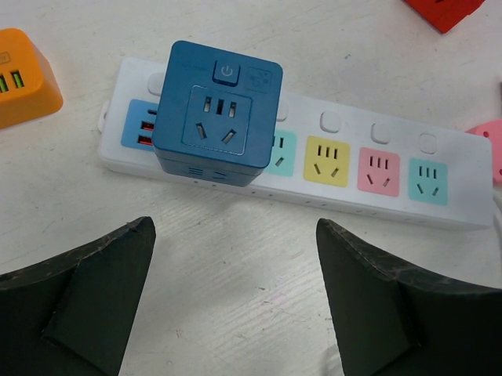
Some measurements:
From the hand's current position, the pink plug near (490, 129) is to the right.
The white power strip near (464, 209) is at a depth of 238 mm.
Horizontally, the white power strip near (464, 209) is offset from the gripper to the right.
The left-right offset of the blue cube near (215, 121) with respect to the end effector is 10 mm to the left.
